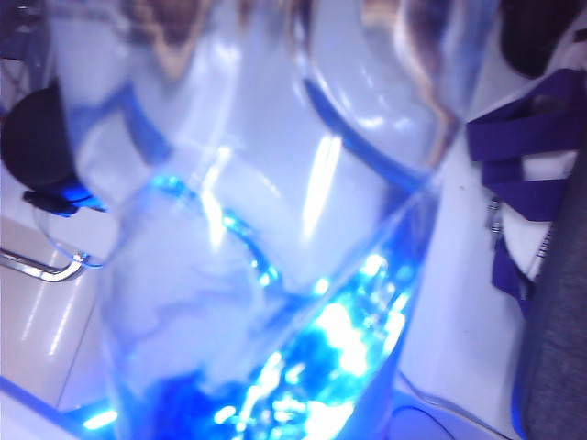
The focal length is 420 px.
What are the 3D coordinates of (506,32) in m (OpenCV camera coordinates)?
(0.187, -0.167, 0.376)

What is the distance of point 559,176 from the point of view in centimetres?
32.7

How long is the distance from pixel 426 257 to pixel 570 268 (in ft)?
0.360

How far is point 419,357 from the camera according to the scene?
37.4cm

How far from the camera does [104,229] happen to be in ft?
1.441

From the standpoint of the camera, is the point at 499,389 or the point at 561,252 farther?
the point at 499,389

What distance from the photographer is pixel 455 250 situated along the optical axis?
377mm

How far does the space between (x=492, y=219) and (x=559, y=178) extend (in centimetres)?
6.4

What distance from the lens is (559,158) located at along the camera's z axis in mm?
333

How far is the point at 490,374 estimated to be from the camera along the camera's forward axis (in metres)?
0.362

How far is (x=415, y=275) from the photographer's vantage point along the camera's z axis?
1.174ft

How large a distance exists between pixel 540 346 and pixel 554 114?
0.176 m

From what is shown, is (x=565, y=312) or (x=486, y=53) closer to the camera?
(x=565, y=312)

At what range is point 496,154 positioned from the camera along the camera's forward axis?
356 millimetres

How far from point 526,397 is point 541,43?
285 mm

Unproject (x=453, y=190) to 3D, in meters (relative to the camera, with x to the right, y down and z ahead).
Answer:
(0.141, -0.026, 0.382)
